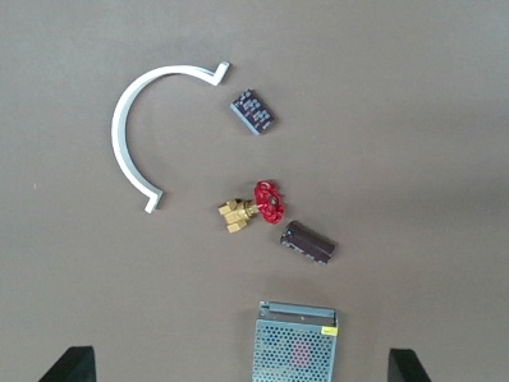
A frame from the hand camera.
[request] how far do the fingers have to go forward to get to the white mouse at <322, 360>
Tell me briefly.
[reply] I can't see the white mouse here.
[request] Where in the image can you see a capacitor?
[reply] <307, 243>
